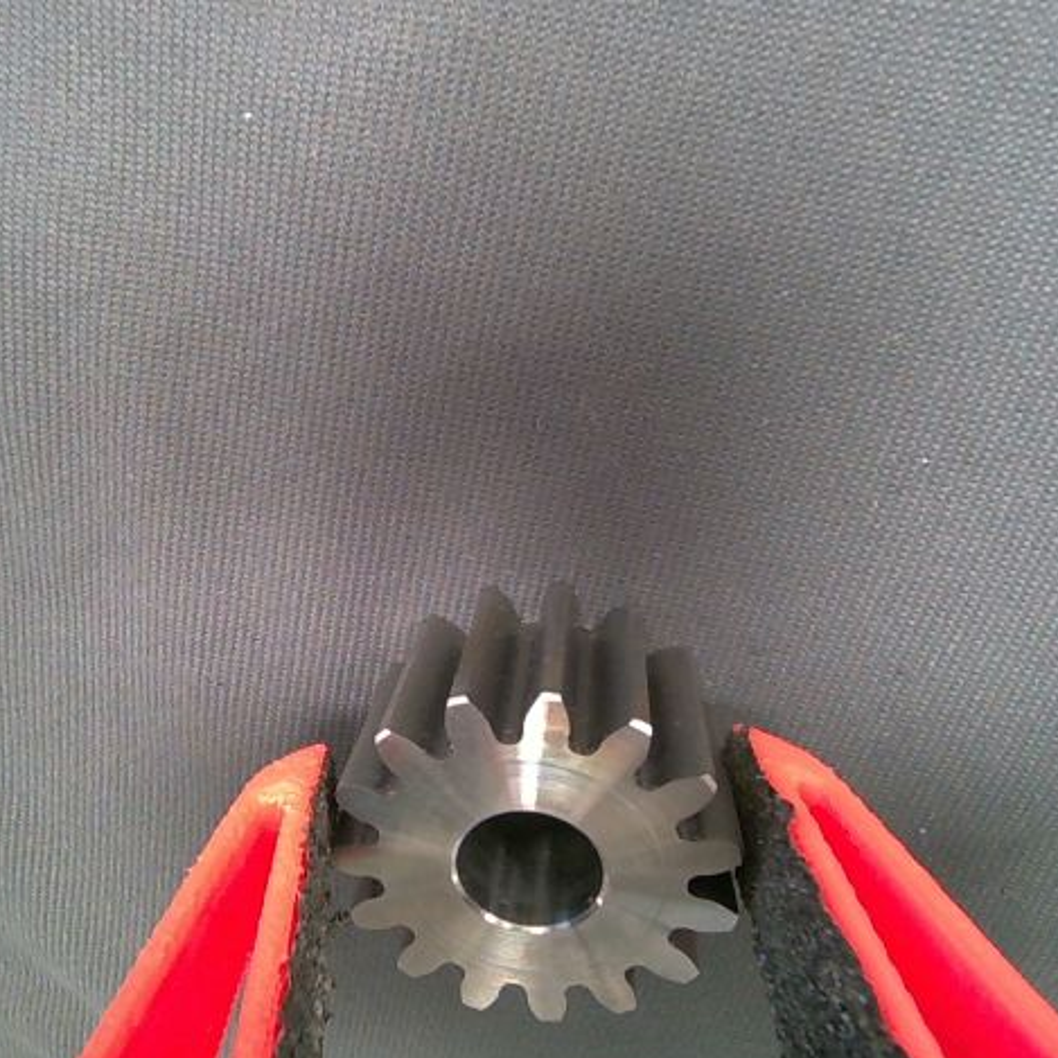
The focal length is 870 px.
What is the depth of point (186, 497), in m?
0.10
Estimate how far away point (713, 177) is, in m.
0.08
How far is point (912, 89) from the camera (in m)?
0.08
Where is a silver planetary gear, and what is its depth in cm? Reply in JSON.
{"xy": [538, 806], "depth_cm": 8.1}
